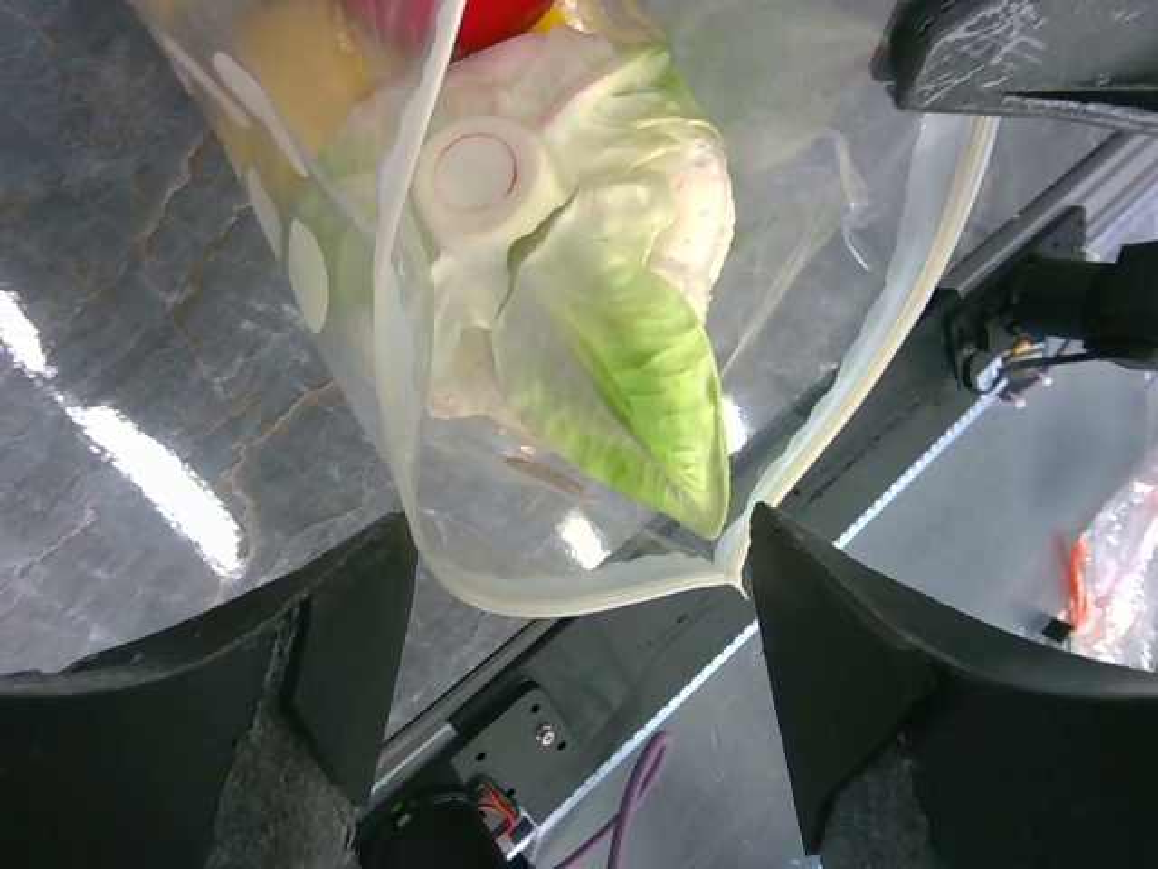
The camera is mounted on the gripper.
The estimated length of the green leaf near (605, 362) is 0.07 meters.
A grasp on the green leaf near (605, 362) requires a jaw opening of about 0.05 meters.
